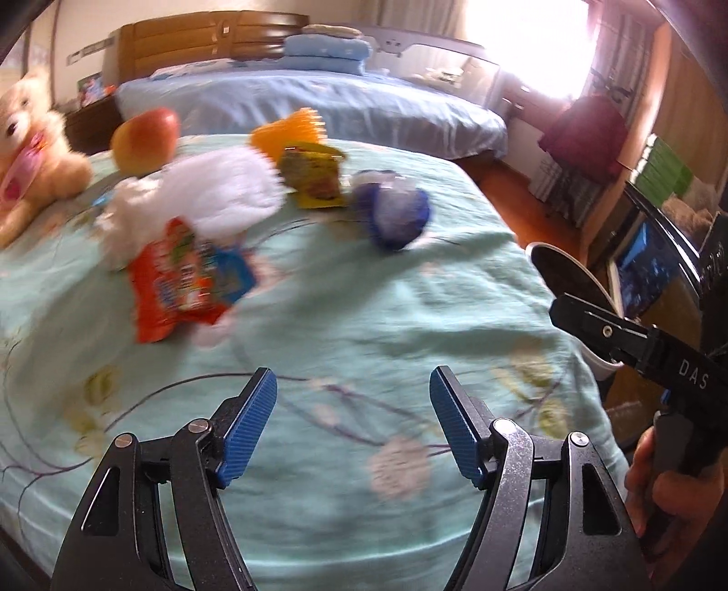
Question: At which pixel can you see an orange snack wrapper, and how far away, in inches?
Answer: column 182, row 282, 5 inches

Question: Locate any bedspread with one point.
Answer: column 364, row 318

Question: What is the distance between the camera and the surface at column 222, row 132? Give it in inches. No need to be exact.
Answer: Approximately 14 inches.

